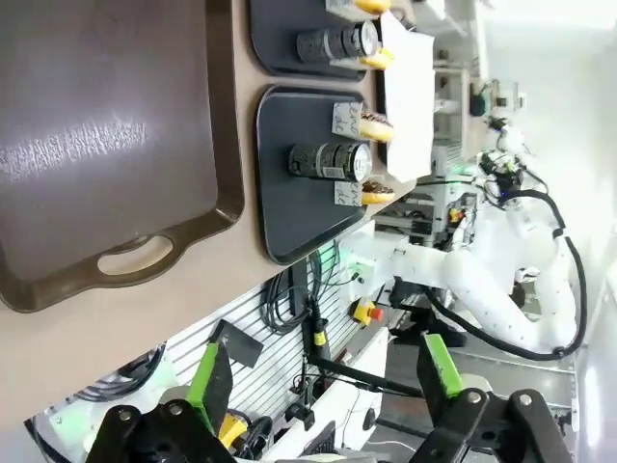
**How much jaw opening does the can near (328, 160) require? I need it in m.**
0.051 metres

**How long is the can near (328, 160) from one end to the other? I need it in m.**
0.119 metres

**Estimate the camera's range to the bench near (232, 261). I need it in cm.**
44.3 centimetres

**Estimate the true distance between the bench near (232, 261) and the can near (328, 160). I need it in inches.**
7.2 inches

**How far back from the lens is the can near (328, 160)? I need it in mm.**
460 millimetres

